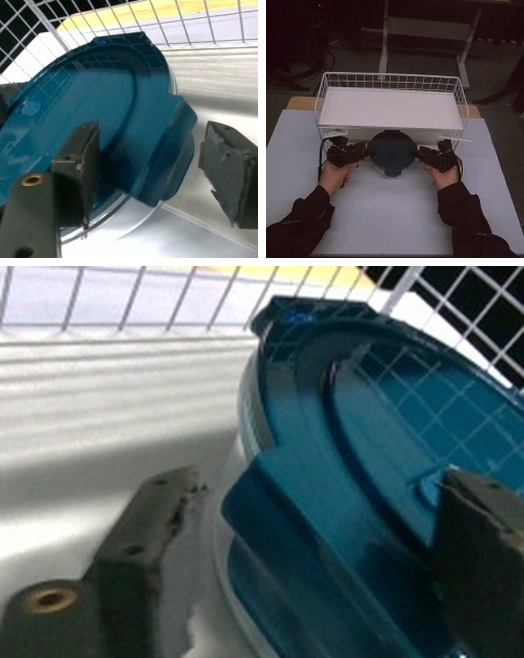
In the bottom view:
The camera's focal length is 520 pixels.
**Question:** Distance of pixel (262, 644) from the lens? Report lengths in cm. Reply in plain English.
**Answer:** Pixel (262, 644) sits 15.6 centimeters from the camera.

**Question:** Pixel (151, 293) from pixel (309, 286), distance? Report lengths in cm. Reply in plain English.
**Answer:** The straight-line distance between pixel (151, 293) and pixel (309, 286) is 17.4 centimeters.

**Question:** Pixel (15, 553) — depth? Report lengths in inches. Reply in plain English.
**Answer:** Pixel (15, 553) appears at a camera distance of 5.5 inches.

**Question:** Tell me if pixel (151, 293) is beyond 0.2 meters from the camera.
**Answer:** Yes

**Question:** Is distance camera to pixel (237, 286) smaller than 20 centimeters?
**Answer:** No

